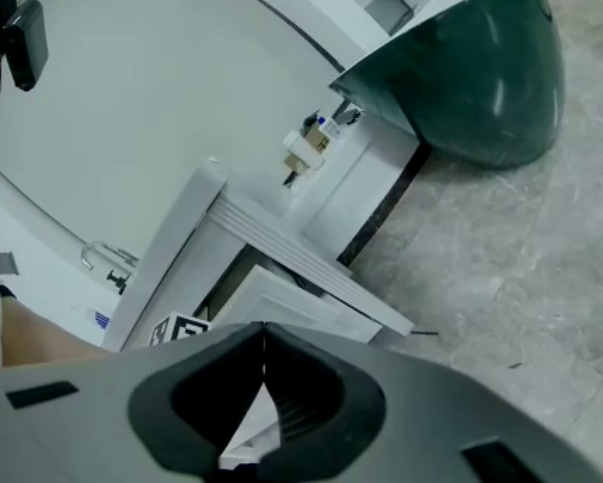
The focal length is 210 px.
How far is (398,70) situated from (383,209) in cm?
70.5

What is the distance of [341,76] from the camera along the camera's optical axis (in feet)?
1.311

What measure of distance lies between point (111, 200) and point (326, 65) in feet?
4.094

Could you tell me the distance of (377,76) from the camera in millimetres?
364

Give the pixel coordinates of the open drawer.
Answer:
(292, 296)

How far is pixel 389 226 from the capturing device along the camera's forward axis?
96.4 cm

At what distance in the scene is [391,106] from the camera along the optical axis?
477mm

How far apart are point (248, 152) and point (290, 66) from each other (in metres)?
0.474

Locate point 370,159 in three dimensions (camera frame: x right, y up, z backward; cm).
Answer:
(30.9, 35.0, -87.3)

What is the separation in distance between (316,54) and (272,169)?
0.639 m

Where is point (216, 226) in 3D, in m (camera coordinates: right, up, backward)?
(-0.138, 0.023, -0.326)

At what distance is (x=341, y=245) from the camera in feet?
3.207

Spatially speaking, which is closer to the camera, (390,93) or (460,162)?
(390,93)

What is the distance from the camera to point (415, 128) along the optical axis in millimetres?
554

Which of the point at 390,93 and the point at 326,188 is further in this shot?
the point at 326,188

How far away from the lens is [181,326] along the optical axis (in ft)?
0.872

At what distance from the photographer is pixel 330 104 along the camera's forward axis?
0.944 meters

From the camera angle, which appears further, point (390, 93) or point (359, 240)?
point (359, 240)
